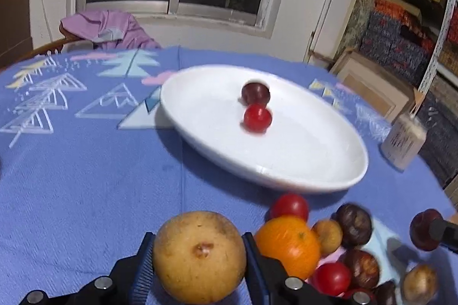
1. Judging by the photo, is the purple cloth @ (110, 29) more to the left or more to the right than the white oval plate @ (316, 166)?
left
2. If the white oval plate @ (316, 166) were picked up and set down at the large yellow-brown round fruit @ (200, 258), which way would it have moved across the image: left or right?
left
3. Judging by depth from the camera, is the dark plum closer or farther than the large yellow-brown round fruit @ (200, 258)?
farther
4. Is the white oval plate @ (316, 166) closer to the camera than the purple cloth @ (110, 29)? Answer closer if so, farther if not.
closer
